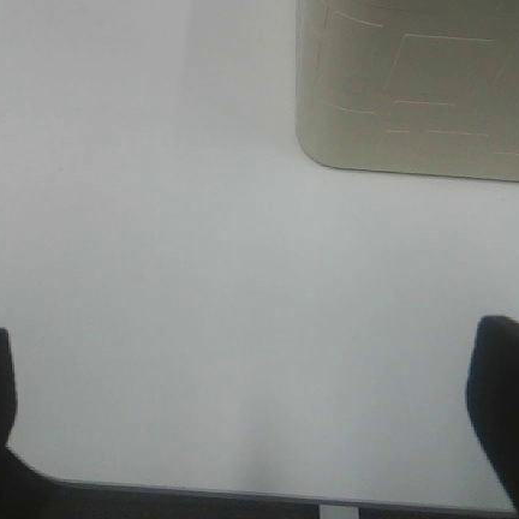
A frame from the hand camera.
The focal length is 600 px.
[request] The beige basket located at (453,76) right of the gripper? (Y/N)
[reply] Y
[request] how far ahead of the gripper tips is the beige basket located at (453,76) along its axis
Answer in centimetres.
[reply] Approximately 23.3 centimetres
